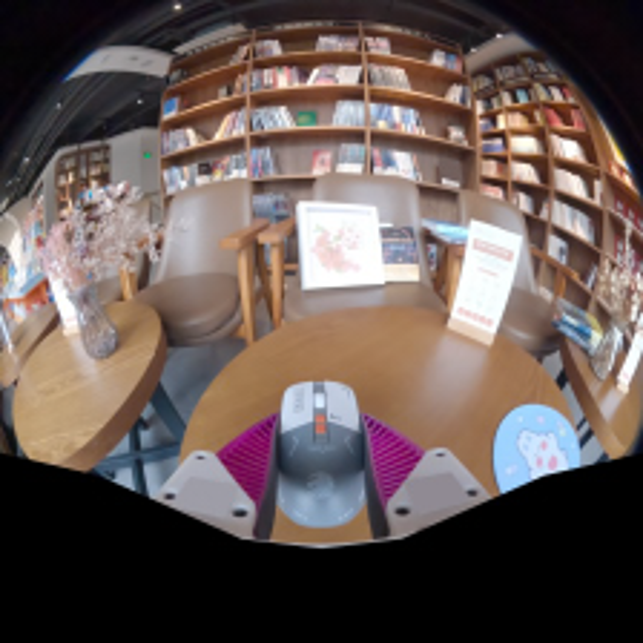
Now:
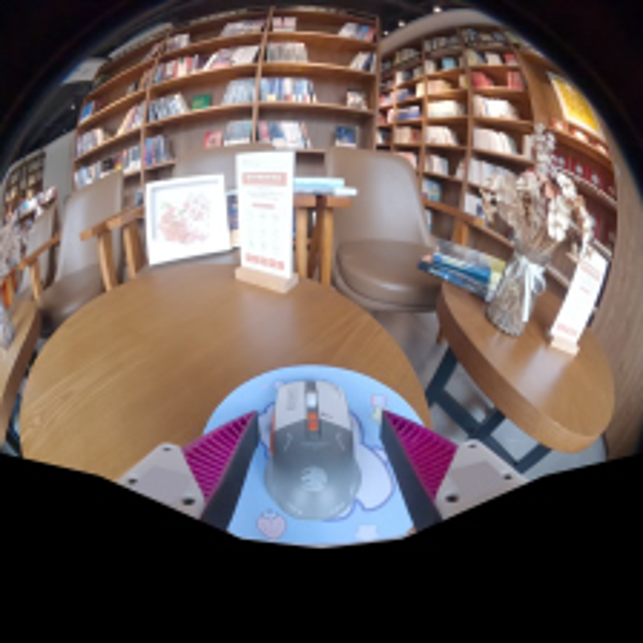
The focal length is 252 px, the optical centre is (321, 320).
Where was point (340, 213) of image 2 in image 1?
hidden
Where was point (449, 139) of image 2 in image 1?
[532, 176]
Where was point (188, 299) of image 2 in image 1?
[417, 343]
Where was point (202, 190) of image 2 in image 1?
[355, 220]
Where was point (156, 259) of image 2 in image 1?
[310, 284]
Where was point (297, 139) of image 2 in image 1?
[408, 170]
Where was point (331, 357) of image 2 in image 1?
[535, 397]
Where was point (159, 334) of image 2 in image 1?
[414, 377]
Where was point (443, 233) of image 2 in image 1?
hidden
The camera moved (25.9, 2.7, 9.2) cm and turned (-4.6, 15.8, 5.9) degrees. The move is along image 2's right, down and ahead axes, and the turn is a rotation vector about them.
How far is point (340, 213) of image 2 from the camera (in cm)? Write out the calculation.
In image 1: hidden, so can't triangulate
Estimated depth ~ 92.2 cm
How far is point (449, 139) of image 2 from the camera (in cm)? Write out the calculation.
In image 1: (532, 176)
Lens distortion: too large to triangulate
Estimated depth ~ 176.4 cm
